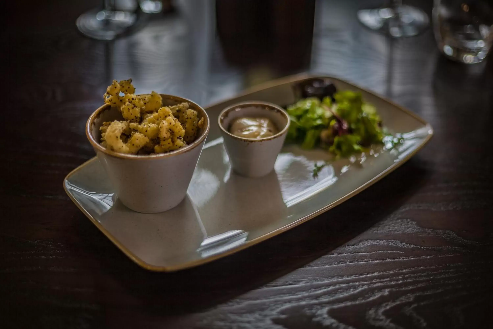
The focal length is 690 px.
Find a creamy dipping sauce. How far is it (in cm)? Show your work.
Location: (253, 128)
Endpoints: (229, 127), (277, 129)
Size in pixels = √((277 − 229)² + (129 − 127)²) = 48 px
Real size ≈ 4.2 cm
Depth = focal length × real size ÷ size in pixels = 690 × 4.2 ÷ 48 = 60.4 cm
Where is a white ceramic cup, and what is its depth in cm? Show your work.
Location: (149, 169)
Endpoints: (86, 134), (189, 181)
Size in pixels = √((189 − 86)² + (181 − 134)²) = 113 px
Real size ≈ 8.7 cm
Depth = focal length × real size ÷ size in pixels = 690 × 8.7 ÷ 113 = 53.1 cm
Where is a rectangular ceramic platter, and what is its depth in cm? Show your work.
Location: (241, 198)
Endpoints: (106, 233), (431, 132)
Size in pixels = √((431 − 106)² + (233 − 132)²) = 340 px
Real size ≈ 28.0 cm
Depth = focal length × real size ÷ size in pixels = 690 × 28.0 ÷ 340 = 56.8 cm
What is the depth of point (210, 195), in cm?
57.5
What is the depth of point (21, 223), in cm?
54.3
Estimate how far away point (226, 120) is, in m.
0.617
